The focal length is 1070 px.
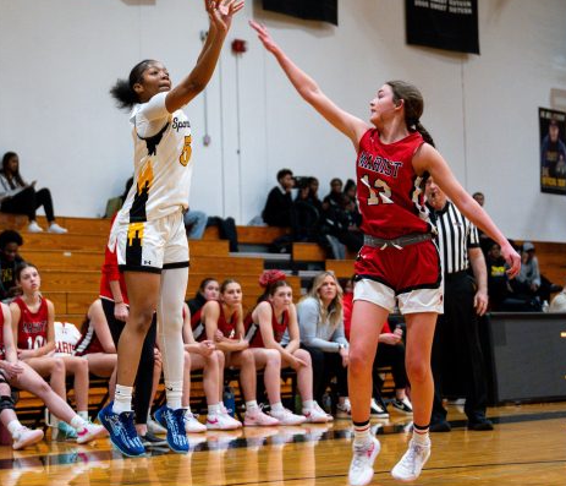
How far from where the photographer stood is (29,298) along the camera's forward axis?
295 inches

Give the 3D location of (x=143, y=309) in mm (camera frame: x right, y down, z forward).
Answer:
(-652, 309, 5008)

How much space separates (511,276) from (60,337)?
4879mm

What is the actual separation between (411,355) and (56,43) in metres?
10.3

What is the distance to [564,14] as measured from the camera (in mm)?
19661

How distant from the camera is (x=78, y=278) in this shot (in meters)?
11.1

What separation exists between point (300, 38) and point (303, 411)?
27.7ft

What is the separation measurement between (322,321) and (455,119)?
371 inches

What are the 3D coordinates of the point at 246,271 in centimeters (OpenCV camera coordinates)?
(-45, 35, 1327)

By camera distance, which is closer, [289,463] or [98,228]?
[289,463]

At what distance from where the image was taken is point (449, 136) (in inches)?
697

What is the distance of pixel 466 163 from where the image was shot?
17917 millimetres

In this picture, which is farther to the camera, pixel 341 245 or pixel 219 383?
pixel 341 245

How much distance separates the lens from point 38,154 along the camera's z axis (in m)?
13.4

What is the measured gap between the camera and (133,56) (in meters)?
14.3

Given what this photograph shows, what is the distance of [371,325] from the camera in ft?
14.0

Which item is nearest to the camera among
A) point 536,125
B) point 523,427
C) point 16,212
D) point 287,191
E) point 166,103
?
point 166,103

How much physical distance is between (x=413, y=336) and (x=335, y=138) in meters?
12.4

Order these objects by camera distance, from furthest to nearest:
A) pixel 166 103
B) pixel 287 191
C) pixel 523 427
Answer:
pixel 287 191
pixel 523 427
pixel 166 103

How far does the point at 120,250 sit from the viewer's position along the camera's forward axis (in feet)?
16.4

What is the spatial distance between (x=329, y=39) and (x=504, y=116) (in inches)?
157

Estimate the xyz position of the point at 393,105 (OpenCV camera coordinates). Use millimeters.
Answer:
(450, -560, 4360)

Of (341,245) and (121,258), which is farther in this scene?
(341,245)
